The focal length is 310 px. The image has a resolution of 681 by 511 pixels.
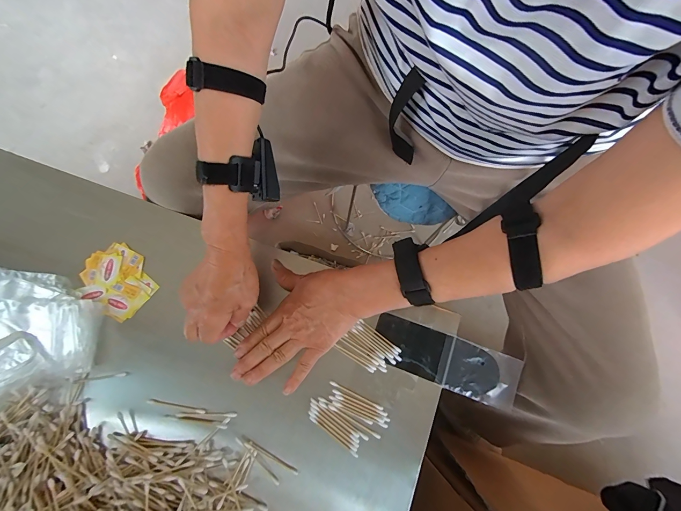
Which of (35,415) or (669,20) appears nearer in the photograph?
(669,20)

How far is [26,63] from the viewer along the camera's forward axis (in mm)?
1019

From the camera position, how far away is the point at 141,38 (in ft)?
3.635

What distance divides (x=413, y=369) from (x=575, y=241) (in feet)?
0.808

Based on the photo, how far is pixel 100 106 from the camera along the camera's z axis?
1.011m

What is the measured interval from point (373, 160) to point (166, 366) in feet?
1.402

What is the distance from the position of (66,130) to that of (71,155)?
0.113 meters

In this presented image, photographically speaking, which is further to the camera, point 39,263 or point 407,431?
point 39,263

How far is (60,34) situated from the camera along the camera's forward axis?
1.073m

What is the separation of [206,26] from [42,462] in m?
0.483

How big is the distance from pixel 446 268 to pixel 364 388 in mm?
198

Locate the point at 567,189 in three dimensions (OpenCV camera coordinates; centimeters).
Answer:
(17.5, -5.1, 24.1)

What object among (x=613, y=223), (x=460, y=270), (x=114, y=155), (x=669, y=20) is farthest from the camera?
(x=114, y=155)

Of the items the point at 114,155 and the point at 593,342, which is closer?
the point at 593,342

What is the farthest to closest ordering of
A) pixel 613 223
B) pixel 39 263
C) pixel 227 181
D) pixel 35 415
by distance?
pixel 39 263, pixel 35 415, pixel 227 181, pixel 613 223

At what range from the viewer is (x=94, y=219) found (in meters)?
0.458

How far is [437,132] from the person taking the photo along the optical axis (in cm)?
34.3

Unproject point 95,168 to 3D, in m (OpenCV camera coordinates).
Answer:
(-0.725, -0.257, 0.928)

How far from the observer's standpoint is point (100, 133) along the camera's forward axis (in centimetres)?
96.8

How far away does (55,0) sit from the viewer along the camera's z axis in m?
1.091

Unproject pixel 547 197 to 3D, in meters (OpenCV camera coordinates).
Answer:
(0.170, -0.047, 0.257)

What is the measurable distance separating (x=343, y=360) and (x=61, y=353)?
341 millimetres

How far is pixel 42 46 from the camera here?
104.1 centimetres
